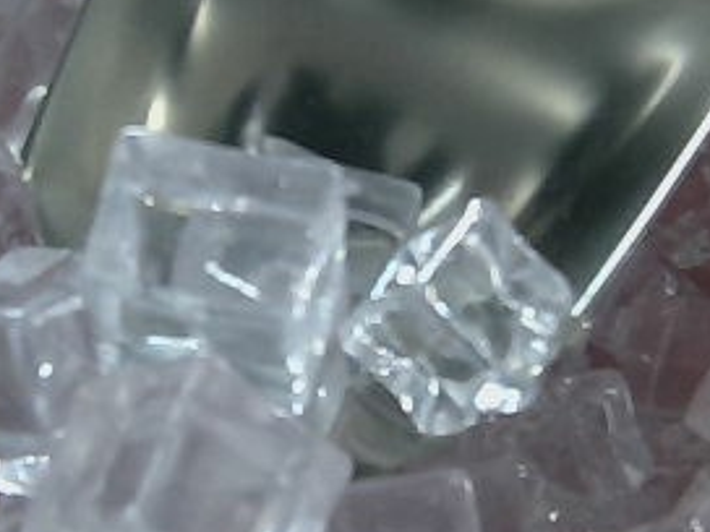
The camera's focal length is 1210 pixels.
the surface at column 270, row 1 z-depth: 20.0 cm
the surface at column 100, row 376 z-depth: 15.4 cm
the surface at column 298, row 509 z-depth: 14.9 cm
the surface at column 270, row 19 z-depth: 19.9 cm
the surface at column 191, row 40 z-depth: 19.7 cm
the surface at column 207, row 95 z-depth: 19.5 cm
